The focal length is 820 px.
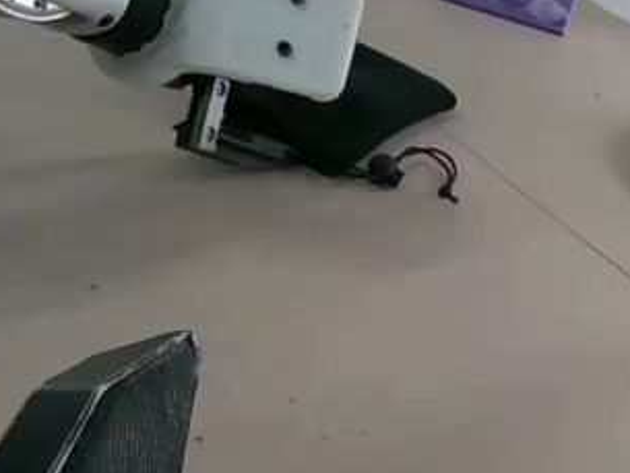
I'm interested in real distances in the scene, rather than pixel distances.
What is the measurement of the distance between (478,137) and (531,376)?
0.206m

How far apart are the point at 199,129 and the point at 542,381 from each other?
0.172m

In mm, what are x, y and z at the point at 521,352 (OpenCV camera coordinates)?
(84, 47, 322)

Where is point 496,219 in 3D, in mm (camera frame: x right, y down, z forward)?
(92, -8, 407)

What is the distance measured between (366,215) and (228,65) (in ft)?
0.376

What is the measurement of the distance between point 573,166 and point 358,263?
186 mm

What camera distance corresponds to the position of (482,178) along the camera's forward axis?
1.443 ft

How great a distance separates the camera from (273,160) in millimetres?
410

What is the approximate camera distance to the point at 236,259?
34.2 centimetres

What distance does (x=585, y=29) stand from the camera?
718 millimetres

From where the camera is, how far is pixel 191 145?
1.154 ft

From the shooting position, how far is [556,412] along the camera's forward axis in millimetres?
295

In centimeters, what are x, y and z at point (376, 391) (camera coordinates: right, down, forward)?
(2.3, 5.5, 28.9)

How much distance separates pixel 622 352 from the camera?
13.14 inches

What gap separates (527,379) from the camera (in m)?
0.308

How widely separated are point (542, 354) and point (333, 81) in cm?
13.6

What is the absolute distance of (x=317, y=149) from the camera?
0.409 meters

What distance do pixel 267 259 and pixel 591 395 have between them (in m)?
0.142
